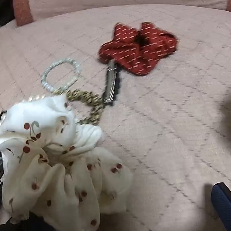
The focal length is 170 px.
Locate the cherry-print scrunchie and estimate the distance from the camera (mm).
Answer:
(60, 159), 100 mm

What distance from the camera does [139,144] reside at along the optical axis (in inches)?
5.42

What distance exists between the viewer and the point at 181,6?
37.8 centimetres

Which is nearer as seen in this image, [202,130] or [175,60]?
[202,130]

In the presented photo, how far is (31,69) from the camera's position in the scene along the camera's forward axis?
0.774 ft

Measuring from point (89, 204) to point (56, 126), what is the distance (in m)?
0.049

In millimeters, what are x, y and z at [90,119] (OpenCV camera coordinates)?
(-24, 4, 160)

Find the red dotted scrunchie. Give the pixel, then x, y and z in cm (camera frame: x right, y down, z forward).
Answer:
(140,44), at (2.7, -8.4, 18.8)

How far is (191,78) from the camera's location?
18.2cm

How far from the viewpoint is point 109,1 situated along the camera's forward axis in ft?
1.400

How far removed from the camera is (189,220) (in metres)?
0.093

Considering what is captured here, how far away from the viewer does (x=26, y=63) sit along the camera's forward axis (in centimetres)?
25.1

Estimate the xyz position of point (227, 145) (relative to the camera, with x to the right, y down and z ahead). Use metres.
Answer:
(0.098, 0.025, 0.125)

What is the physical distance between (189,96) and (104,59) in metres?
0.111

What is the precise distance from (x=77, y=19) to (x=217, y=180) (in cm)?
41.4

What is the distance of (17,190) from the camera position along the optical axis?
6.7cm

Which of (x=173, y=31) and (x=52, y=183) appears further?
(x=173, y=31)

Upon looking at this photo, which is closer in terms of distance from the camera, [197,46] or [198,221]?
[198,221]

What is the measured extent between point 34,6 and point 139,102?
52.2 centimetres
